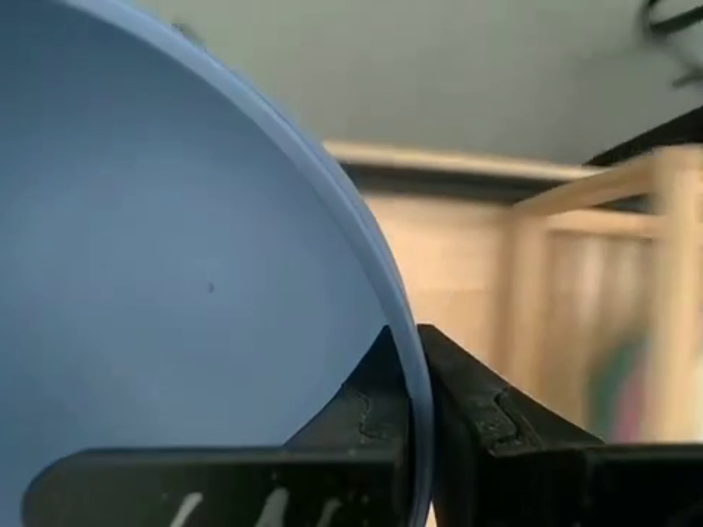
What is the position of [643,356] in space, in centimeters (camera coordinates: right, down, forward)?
(17.9, 5.7, 28.0)

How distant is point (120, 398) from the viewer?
13.5cm

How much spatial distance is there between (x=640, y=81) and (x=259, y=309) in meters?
1.19

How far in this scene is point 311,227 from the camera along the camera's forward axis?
104mm

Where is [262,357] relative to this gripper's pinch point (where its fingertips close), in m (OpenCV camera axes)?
(-0.038, 0.004, 0.015)

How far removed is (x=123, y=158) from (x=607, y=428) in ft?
0.98

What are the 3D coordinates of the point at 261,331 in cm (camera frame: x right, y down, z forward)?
(-2.3, 1.7, 12.2)

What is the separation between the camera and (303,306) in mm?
114

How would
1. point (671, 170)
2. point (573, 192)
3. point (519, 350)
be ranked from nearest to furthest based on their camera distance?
point (671, 170) → point (573, 192) → point (519, 350)

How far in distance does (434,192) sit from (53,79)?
0.25 meters

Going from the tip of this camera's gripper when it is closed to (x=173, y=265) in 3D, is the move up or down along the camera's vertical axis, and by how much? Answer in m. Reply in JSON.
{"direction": "up", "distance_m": 0.020}

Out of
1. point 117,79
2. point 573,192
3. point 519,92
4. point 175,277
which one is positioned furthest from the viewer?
point 519,92

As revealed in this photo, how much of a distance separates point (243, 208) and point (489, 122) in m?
0.99

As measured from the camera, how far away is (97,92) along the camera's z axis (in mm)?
99

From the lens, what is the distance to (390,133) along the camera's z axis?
0.99 meters

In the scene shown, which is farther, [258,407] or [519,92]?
[519,92]

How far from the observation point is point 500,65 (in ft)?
3.28

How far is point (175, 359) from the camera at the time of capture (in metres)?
0.13

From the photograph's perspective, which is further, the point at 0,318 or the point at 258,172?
the point at 0,318

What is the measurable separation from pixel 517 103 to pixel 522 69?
7.5 centimetres

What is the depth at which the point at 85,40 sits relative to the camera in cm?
9.2

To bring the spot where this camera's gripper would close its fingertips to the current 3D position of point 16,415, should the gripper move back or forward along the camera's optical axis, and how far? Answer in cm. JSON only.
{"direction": "forward", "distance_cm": 2.6}

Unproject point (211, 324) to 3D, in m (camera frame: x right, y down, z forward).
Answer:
(-0.036, 0.016, 0.124)

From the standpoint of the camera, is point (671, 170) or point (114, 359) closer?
point (114, 359)

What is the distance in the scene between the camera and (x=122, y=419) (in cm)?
13.6

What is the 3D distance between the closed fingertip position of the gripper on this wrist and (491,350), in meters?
0.23
